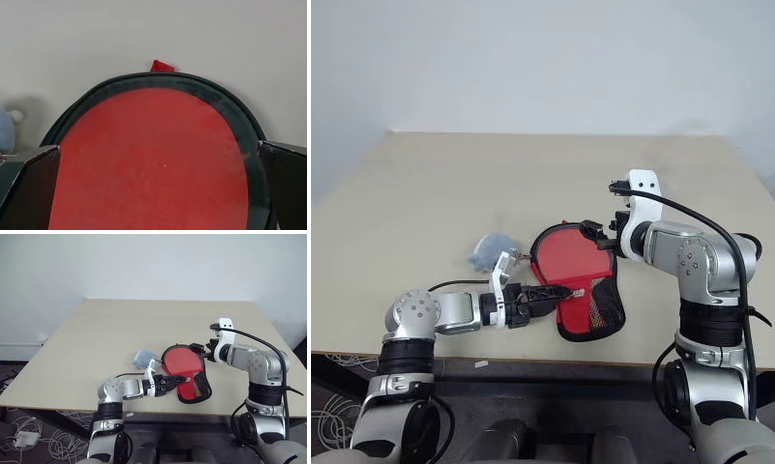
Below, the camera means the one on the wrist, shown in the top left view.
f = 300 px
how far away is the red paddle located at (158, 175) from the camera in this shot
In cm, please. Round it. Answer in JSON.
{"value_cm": 20}
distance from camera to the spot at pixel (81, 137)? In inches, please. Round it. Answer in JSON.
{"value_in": 9}
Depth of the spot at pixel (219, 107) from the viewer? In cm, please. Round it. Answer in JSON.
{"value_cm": 23}
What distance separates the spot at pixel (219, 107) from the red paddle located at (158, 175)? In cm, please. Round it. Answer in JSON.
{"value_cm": 7}
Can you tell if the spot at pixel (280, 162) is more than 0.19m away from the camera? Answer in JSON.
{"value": false}
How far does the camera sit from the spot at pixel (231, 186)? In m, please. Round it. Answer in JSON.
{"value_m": 0.20}
